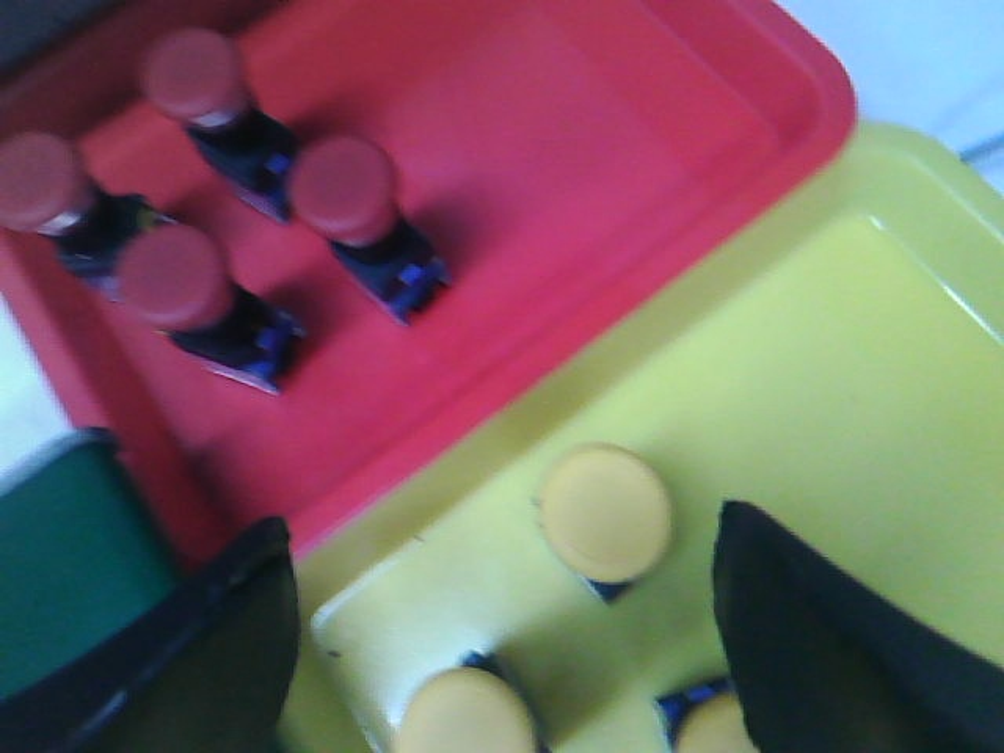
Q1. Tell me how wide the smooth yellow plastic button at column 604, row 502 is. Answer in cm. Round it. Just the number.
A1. 4

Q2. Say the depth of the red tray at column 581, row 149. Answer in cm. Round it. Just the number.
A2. 35

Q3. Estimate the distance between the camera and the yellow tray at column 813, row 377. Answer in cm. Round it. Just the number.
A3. 31

